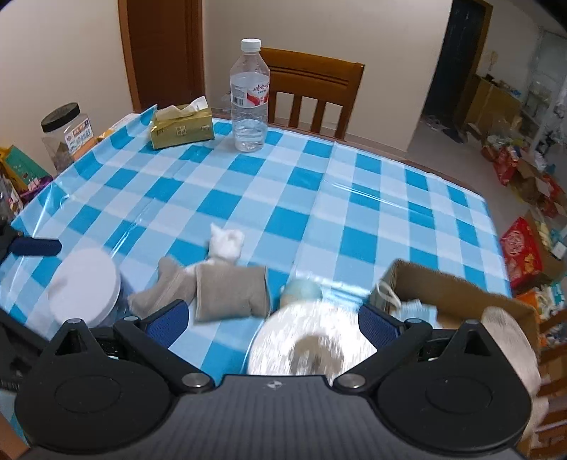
1. Based on this photo, what's the distance between the cardboard box @ (442, 283) and the spot at (146, 151)?
56 cm.
2. The spot at (194, 49) vs the blue face mask @ (418, 311): how much deeper into the scene is the first?
136 cm.
3. From the viewpoint of this shot, is the gold tissue pack @ (180, 127) under 78 cm away?
Yes.
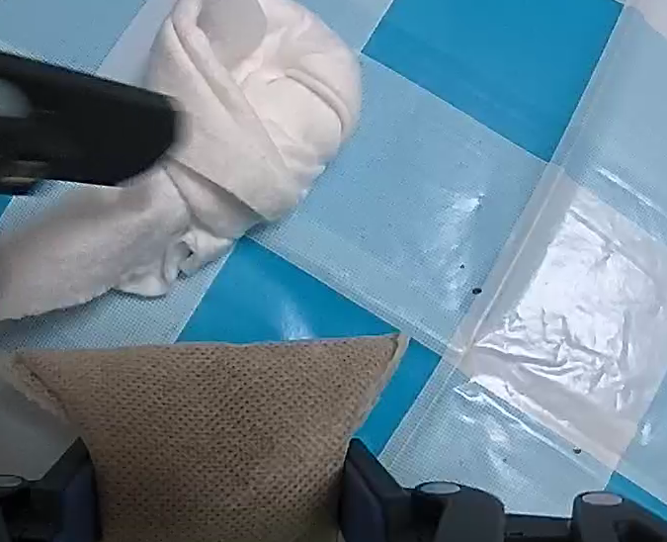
4. Based on this photo, what's the distance between the spot at (354, 171) and the spot at (285, 228)?
2 cm.
5. The spot at (285, 228) vs the spot at (399, 496): how much deeper into the scene is the first?
6 cm.
6. From the viewpoint of this shot, is the spot at (595, 235) under 8 cm away?
No.
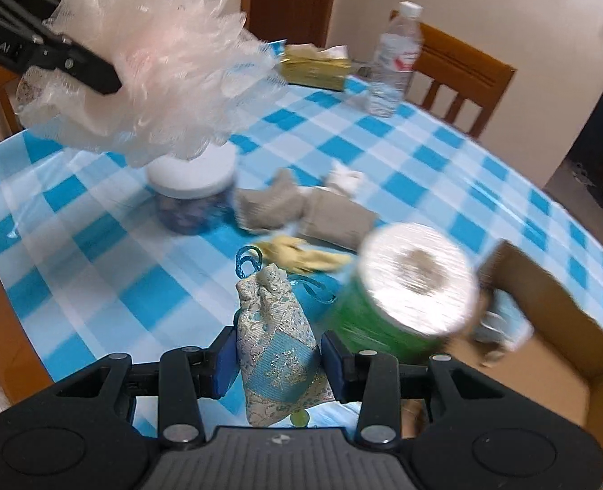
7. Based on this photo, what's the distance between the box @ (561, 346) and the small brocade drawstring pouch @ (276, 346)?
37 cm.
8. The white-lidded jar @ (193, 189) vs the green-wrapped paper roll @ (404, 297): how much deeper into the scene is the first?
7 cm.
9. From the viewpoint of this shot, is the spot at (416, 268) under 57 cm away?
Yes.
